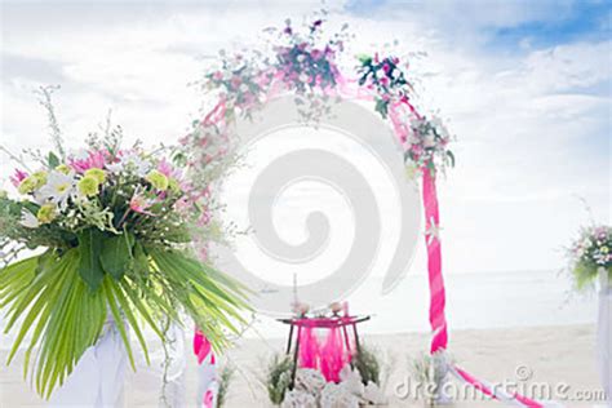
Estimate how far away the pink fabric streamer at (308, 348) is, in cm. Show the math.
Opposite edges: (309, 327), (308, 368)
Actual size ≈ 19.1 cm
Size in the image = √((309 − 308)² + (368 − 327)²) = 41 px
Focal length ≈ 670 px
Depth = focal length × actual size ÷ size in the image = 670 × 19.1 ÷ 41 = 312.1 cm
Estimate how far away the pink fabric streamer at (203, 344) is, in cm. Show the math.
Opposite edges: (197, 329), (205, 360)
Actual size ≈ 13.7 cm
Size in the image = √((205 − 197)² + (360 − 329)²) = 32 px
Depth = focal length × actual size ÷ size in the image = 670 × 13.7 ÷ 32 = 286.8 cm
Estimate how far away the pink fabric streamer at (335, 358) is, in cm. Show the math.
Opposite edges: (333, 328), (333, 382)
Actual size ≈ 25.2 cm
Size in the image = 382 − 328 = 54 px
Depth = focal length × actual size ÷ size in the image = 670 × 25.2 ÷ 54 = 312.7 cm
